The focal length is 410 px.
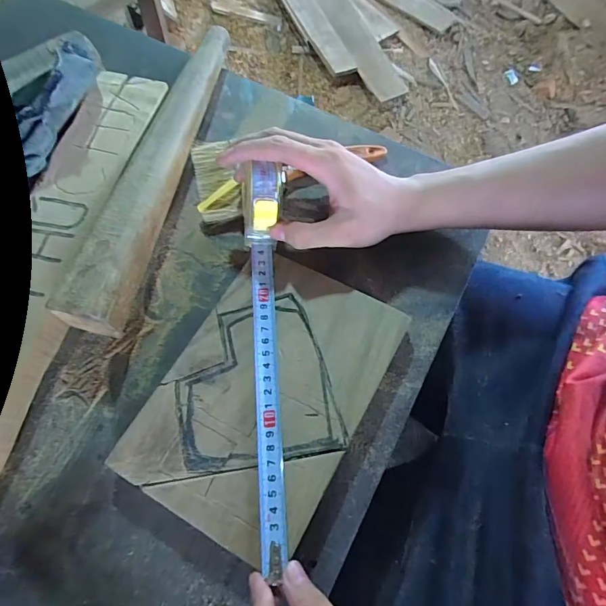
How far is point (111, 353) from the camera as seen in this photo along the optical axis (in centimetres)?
34.2

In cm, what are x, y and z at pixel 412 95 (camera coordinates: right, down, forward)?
(40.0, -75.5, 150.7)

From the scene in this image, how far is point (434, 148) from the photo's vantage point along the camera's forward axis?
4.730ft

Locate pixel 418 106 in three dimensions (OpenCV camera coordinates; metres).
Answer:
(0.417, -0.711, 1.498)

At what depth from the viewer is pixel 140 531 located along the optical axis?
29.5 centimetres

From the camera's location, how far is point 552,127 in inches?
57.92

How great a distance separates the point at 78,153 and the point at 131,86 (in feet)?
0.302

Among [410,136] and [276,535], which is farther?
[410,136]

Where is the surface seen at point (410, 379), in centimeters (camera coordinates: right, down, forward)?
(8.8, 6.3, 34.1)

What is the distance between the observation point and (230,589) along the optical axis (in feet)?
0.924

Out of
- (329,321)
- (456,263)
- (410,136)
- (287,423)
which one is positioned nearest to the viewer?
(287,423)

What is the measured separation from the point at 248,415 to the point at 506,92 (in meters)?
1.702

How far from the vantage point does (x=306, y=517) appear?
27.7 cm

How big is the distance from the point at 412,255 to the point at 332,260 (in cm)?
7.7

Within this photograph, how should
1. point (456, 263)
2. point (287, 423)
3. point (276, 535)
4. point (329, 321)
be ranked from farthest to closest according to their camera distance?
point (456, 263) → point (329, 321) → point (287, 423) → point (276, 535)

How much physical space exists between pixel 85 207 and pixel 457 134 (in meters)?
1.429

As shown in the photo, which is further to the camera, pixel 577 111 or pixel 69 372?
pixel 577 111

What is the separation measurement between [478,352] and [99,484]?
334 mm

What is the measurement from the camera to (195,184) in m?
0.401

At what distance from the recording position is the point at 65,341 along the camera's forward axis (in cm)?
34.5

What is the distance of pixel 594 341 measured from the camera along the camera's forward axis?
0.347m

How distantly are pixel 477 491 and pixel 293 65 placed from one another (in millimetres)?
1660

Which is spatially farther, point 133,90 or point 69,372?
point 133,90
